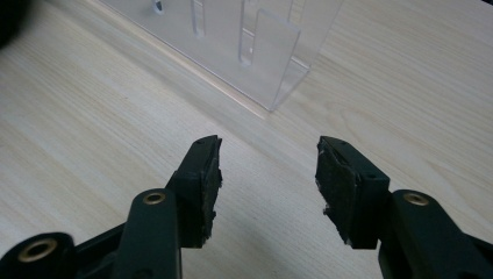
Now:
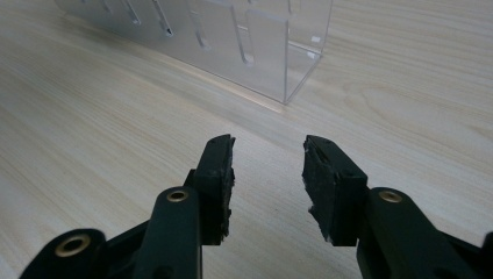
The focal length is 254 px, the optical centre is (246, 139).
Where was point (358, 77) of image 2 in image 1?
[340, 98]
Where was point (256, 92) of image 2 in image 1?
[242, 93]
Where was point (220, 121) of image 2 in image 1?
[202, 116]
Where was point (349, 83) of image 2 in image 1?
[331, 102]
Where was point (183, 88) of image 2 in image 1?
[164, 73]
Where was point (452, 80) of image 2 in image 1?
[415, 117]
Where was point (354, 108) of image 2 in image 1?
[334, 127]
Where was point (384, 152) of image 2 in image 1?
hidden
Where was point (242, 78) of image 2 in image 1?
[231, 76]
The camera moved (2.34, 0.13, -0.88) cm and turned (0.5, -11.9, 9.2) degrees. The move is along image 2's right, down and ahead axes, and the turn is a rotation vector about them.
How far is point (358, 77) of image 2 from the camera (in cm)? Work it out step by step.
In image 1: (340, 98)
Lens distortion: small
Without the rotation = (340, 98) rotated by (-0.5, 11.9, -9.2) degrees = (397, 76)
Disparity in x = 397 - 358 = 39 px
Pixels from centre = 397 - 246 = 151 px
Depth = (focal length · move right - pixels from centre · move ahead) / disparity = (254 · 2.34 - 151 · (-0.88)) / 39 = (594.36 - (-132.88)) / 39 = 727.24 / 39 = 18.6 cm
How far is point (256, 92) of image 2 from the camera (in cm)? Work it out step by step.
In image 1: (242, 93)
Lens distortion: small
Without the rotation = (242, 93) rotated by (-0.5, 11.9, -9.2) degrees = (288, 92)
Disparity in x = 288 - 256 = 32 px
Pixels from centre = 288 - 246 = 42 px
Depth = (focal length · move right - pixels from centre · move ahead) / disparity = (254 · 2.34 - 42 · (-0.88)) / 32 = (594.36 - (-36.96)) / 32 = 631.32 / 32 = 19.7 cm
